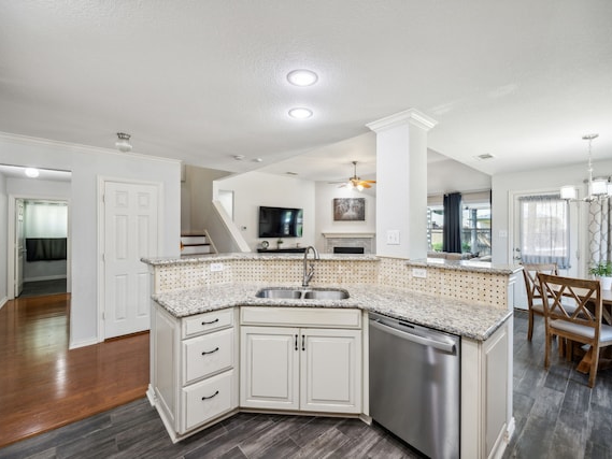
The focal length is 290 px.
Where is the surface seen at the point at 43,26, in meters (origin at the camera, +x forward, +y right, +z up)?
(1.34, -1.23, 0.95)

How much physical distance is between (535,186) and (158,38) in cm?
543

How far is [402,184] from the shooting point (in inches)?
93.1

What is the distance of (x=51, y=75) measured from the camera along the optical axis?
5.82ft

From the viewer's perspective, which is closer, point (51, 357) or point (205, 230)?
point (51, 357)

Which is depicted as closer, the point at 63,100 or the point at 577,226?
the point at 63,100

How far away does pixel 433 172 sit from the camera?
5831mm

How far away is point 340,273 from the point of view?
254 centimetres

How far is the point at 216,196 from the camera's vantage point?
555 cm

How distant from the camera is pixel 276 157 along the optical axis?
3.85 meters

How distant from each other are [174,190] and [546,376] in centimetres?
462

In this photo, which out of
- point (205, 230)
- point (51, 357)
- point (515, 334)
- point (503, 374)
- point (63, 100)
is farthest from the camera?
point (205, 230)

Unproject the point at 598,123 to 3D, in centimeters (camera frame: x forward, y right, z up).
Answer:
(254, 261, 95)

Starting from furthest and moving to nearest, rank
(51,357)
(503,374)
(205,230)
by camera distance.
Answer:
(205,230) → (51,357) → (503,374)

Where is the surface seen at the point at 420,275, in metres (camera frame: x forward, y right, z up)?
(2.25, 0.90, -0.36)

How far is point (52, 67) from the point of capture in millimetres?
1682

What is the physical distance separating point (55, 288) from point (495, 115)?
8.10 metres

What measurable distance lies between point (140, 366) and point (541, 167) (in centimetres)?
593

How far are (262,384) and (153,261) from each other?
1225 millimetres

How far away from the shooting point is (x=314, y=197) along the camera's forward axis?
24.0ft

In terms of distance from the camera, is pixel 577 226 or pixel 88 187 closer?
pixel 88 187

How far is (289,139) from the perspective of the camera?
3067 mm

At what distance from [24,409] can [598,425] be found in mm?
4045
